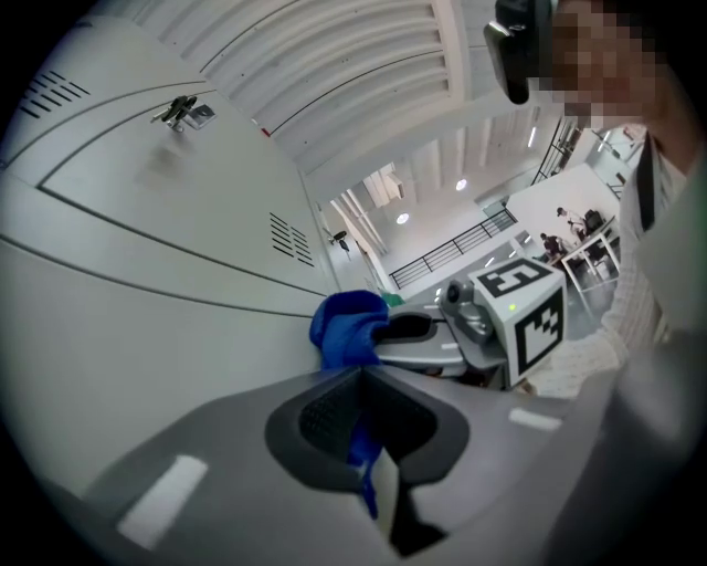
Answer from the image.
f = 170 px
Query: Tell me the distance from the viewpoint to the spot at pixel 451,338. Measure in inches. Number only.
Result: 4.6
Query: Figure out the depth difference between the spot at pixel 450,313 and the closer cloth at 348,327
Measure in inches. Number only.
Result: 1.2
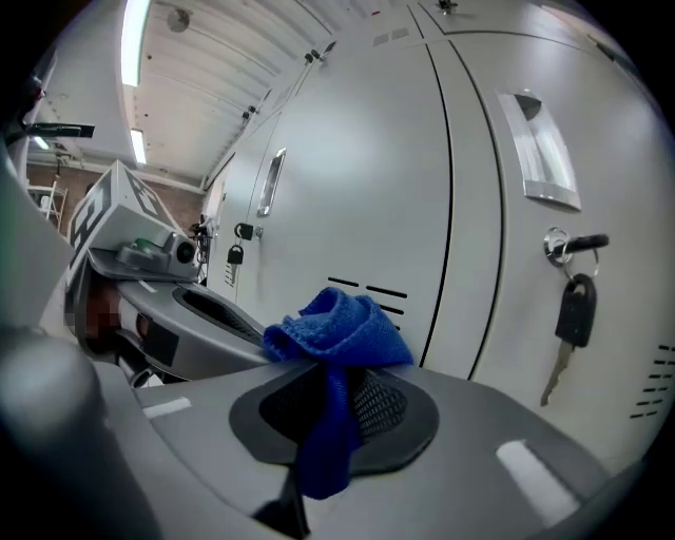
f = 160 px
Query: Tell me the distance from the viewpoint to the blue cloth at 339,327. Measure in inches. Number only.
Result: 3.0
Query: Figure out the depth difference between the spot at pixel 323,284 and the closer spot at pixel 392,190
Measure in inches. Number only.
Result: 1.3
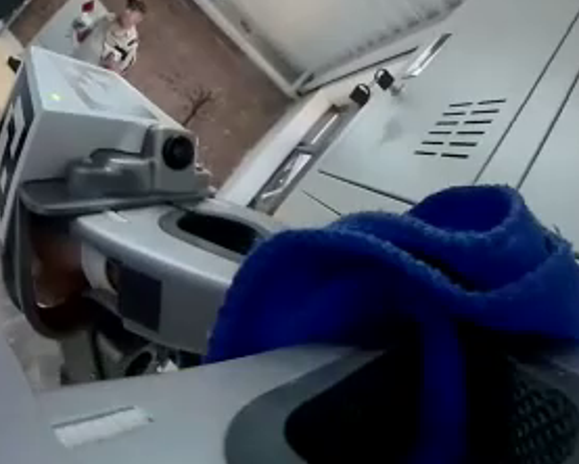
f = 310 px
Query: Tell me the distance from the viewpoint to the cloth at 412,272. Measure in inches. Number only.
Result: 3.1
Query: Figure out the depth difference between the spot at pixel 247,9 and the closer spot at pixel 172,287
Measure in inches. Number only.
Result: 147.7
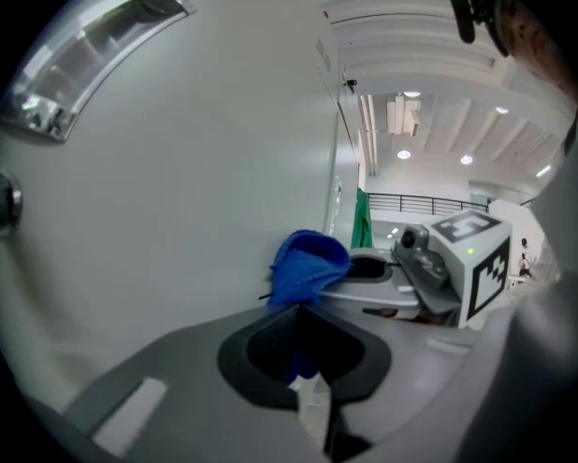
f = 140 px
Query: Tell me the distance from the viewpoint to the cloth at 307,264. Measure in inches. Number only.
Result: 3.9
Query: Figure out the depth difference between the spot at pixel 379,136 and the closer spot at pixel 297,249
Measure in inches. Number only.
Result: 137.6
